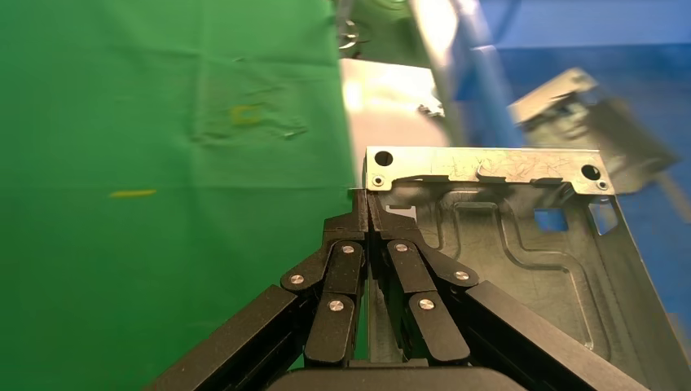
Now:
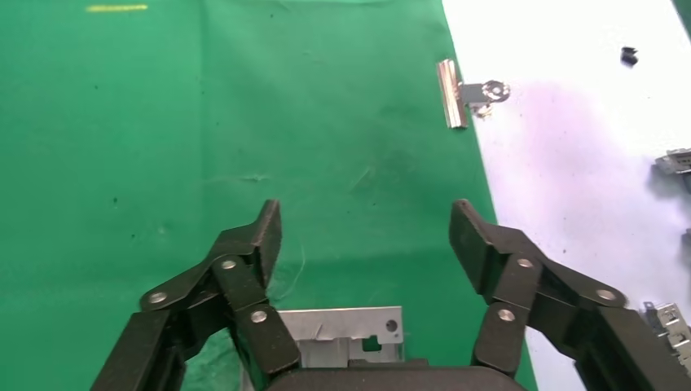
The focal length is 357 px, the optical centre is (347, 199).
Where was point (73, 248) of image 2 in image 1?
[92, 375]
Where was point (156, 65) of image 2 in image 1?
[159, 236]
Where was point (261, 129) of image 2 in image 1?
[229, 284]
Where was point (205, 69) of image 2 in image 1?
[193, 239]
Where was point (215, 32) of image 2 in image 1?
[201, 211]
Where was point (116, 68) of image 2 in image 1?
[131, 239]
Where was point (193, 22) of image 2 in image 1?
[187, 203]
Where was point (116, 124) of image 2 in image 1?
[128, 281]
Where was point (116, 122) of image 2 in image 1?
[129, 279]
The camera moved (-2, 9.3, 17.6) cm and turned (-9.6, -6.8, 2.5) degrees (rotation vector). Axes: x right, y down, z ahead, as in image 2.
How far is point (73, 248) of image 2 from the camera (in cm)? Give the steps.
In image 1: (92, 375)
Lens distortion: small
With the camera's turn undone = (92, 375) rotated by (9.6, 6.8, -2.5) degrees = (170, 305)
Shift in x = 170 - 73 = 97 px
Pixels from centre = 170 - 347 = -177 px
Depth = (focal length * move right - pixels from centre * move ahead) / shift = (357 * (-2) - (-177) * 17.6) / 97 = (-714 - (-3115.2)) / 97 = 2401.2 / 97 = 24.8 cm
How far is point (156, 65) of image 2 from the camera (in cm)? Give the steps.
In image 1: (159, 236)
Lens distortion: small
With the camera's turn undone = (159, 236) rotated by (9.6, 6.8, -2.5) degrees = (211, 182)
Shift in y = 182 - 65 = 117 px
Pixels from centre = 182 - 199 = -17 px
Depth = (focal length * move down - pixels from centre * move ahead) / shift = (357 * 9.3 - (-17) * 17.6) / 117 = (3320.1 - (-299.2)) / 117 = 3619.3 / 117 = 30.9 cm
